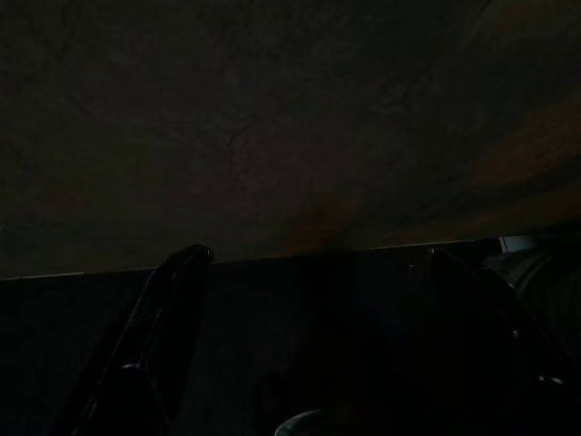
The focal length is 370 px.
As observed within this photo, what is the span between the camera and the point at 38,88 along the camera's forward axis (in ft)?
0.63

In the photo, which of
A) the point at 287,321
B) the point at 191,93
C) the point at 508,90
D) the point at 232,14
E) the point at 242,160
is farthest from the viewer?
the point at 287,321

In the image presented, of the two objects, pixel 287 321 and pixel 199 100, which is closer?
pixel 199 100

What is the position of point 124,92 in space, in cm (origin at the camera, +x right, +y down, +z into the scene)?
(-9.4, -6.9, 20.3)

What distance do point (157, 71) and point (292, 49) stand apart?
71mm

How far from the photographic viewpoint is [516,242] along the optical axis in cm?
87.1

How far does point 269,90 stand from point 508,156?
0.869 ft

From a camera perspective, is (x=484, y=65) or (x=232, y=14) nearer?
(x=232, y=14)

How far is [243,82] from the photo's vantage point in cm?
20.7

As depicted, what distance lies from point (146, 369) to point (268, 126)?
209 mm

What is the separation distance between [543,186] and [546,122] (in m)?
0.20

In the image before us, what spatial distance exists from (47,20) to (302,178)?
0.741 ft

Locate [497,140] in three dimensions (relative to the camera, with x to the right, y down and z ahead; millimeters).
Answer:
(178, -66, 318)

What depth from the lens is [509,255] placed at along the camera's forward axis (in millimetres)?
855

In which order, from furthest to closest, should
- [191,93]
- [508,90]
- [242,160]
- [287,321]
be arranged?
[287,321] → [242,160] → [508,90] → [191,93]

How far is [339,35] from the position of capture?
0.18m

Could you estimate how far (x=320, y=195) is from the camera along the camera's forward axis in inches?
15.57

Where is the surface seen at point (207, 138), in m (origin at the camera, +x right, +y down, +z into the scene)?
(-0.060, -0.055, 0.259)

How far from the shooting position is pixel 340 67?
0.20m

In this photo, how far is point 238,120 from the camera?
0.796 ft

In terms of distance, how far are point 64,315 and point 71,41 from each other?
611 mm

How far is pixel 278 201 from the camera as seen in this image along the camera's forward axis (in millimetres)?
395

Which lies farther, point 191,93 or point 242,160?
point 242,160
